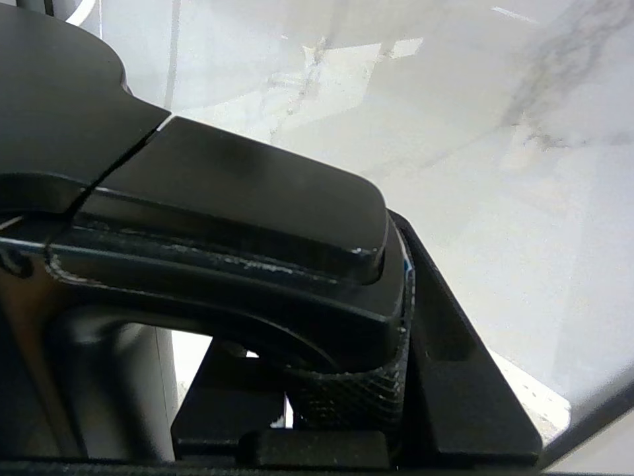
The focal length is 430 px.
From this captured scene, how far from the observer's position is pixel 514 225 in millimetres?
248

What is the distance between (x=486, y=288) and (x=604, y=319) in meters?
0.06

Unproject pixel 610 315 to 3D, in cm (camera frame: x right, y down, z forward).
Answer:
(16.2, 4.3, 23.9)

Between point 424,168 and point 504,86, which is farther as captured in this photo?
point 424,168

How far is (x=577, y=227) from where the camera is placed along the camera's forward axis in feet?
0.75

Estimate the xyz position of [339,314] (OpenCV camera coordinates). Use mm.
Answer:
(3, 12, 65)

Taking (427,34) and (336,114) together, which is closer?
(427,34)

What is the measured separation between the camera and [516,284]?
0.26 meters

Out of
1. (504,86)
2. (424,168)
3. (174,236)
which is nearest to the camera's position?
(174,236)

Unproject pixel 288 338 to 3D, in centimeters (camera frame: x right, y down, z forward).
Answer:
(-0.5, 1.6, 6.8)

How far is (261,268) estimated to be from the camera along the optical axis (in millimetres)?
65

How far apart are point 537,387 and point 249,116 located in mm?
274

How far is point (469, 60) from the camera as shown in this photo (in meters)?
0.22

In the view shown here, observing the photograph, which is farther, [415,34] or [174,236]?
[415,34]

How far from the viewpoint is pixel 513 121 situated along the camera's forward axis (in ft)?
0.73

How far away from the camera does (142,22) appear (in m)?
0.33

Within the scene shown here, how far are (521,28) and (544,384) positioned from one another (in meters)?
0.21

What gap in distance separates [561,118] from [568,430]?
0.20 meters

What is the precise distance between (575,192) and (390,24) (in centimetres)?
13.3

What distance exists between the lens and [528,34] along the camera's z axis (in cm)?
20.4

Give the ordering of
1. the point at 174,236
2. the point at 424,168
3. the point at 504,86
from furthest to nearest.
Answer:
the point at 424,168 > the point at 504,86 > the point at 174,236

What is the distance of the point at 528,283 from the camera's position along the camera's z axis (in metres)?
0.26

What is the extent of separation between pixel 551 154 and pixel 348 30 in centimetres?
13.2
